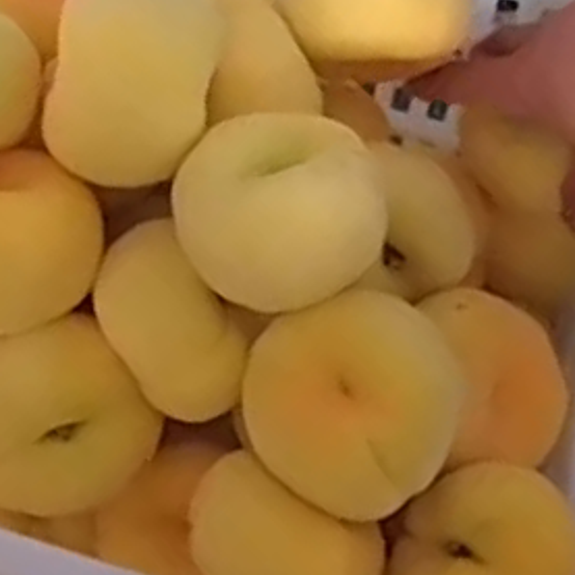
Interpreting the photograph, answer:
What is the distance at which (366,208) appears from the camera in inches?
16.18

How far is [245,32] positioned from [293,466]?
0.172m

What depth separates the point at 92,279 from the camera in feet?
1.494

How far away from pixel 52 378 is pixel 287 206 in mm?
124

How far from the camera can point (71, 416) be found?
458 millimetres

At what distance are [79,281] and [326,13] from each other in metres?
0.147

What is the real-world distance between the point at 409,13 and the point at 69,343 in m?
0.189

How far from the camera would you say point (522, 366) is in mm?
476

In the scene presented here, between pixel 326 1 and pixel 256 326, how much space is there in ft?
0.445

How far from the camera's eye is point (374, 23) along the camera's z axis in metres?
0.470

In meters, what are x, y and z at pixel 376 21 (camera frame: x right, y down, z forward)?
(0.036, -0.108, 0.469)

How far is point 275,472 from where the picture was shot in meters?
0.429

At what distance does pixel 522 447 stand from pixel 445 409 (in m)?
0.051

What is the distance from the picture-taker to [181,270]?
444 millimetres

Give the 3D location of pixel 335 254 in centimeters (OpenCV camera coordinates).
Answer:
(1.6, -1.2, 40.6)

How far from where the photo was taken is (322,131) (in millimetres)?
441

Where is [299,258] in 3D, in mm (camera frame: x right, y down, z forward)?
(4, -10, 405)

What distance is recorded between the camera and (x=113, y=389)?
45.9 centimetres
